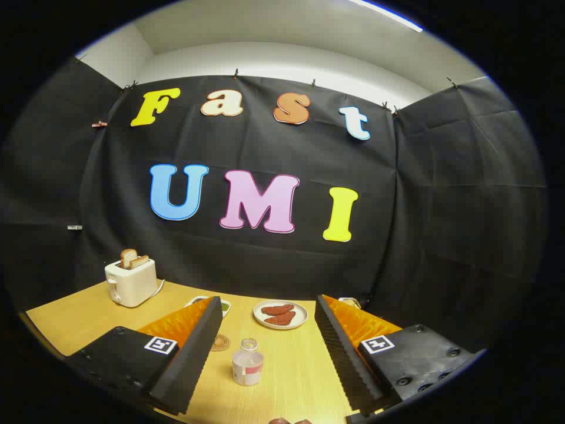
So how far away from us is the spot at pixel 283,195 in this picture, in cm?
87.0 centimetres

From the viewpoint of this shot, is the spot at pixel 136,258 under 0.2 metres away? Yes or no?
no

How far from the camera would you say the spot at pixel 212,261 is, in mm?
815 millimetres

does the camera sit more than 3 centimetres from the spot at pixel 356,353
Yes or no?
yes

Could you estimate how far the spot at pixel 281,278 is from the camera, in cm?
85.1 centimetres

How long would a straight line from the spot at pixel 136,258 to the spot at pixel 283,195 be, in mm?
697 millimetres

